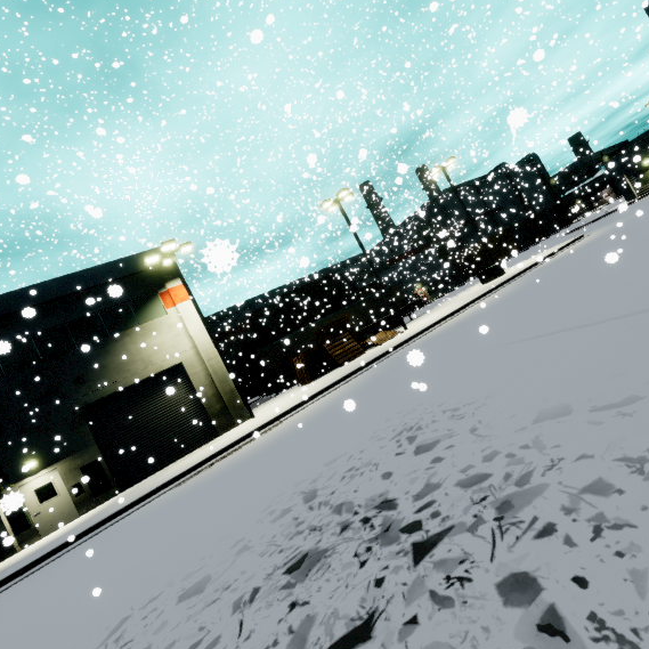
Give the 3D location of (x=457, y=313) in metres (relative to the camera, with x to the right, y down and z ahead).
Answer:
(7.24, -0.61, 19.56)

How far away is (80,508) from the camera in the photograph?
55.7 ft

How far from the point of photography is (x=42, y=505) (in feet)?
54.3

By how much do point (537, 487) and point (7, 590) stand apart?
1423 cm

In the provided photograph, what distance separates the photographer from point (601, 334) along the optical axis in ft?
18.8

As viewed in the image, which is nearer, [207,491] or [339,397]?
[207,491]

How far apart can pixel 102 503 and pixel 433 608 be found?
19.6 m

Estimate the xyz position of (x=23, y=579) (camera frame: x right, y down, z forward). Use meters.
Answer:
(-8.56, 7.28, 10.62)

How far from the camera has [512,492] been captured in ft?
10.4

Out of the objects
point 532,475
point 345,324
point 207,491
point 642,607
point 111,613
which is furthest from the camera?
point 345,324

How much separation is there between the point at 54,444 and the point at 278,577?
18231 mm

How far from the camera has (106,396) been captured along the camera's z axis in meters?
18.4

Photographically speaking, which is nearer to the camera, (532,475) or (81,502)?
(532,475)

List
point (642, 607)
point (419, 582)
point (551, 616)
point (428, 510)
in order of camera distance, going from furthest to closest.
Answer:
point (428, 510), point (419, 582), point (551, 616), point (642, 607)

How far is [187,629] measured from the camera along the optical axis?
12.3 feet

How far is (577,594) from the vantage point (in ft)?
6.68

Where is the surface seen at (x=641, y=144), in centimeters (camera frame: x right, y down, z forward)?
(3143, -1783, 3537)

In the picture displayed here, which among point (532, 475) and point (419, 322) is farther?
point (419, 322)

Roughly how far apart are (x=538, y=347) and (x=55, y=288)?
69.4 ft

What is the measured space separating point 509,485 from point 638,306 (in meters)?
4.99

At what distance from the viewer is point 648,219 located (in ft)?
56.1

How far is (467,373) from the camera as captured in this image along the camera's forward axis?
24.9 feet

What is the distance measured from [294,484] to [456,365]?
15.4 feet
